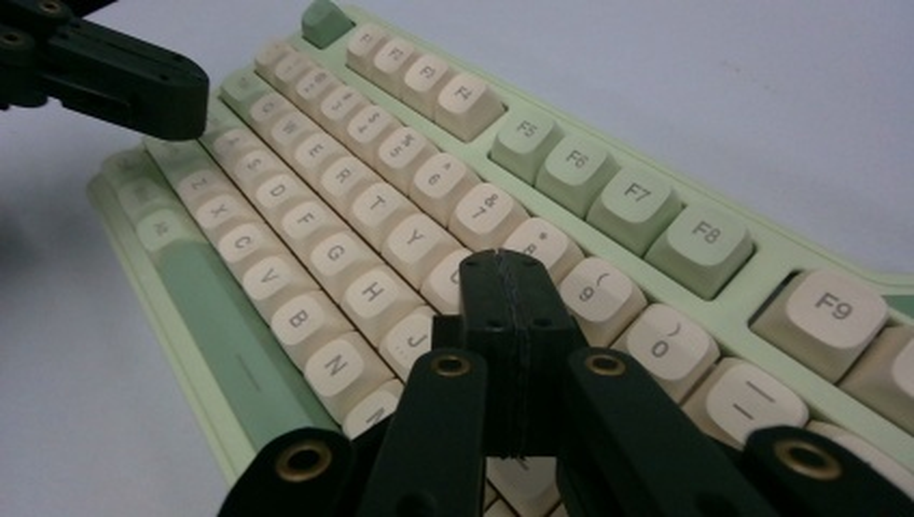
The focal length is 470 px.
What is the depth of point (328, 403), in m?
0.113
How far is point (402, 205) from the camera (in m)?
0.140
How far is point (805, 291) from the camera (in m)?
0.097
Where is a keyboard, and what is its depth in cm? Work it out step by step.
Location: (378, 164)
Edges: (111, 237), (833, 255)
Span in the image = sqrt((833 - 111)^2 + (255 - 237)^2) = 722 px
Physical span ≈ 22.3 cm
Depth = focal length * physical span / span in the image = 470 * 22.3 / 722 = 14.5 cm
